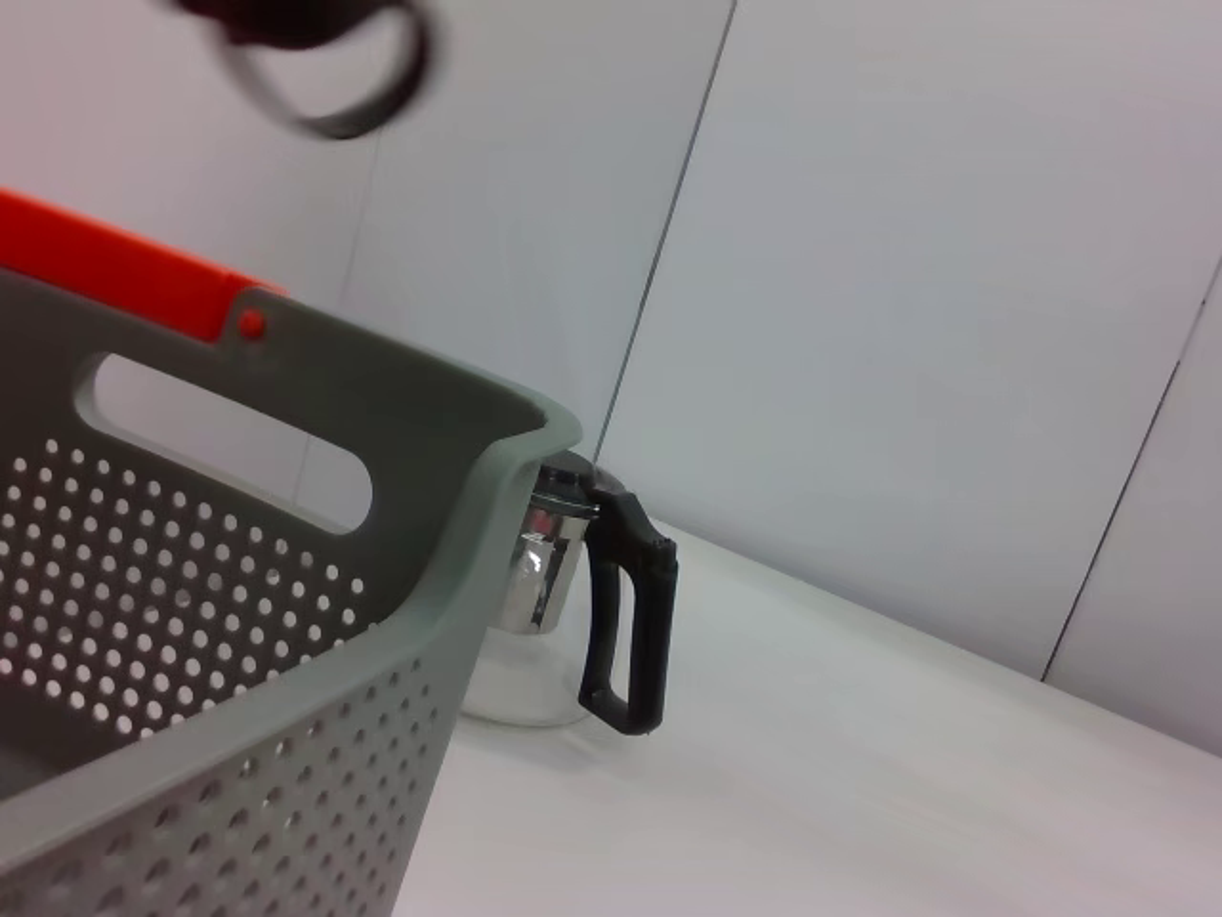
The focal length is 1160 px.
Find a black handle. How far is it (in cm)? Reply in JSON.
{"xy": [625, 543], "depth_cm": 52.4}
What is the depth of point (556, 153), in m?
0.742
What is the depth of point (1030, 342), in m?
0.853
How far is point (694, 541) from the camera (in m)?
0.948
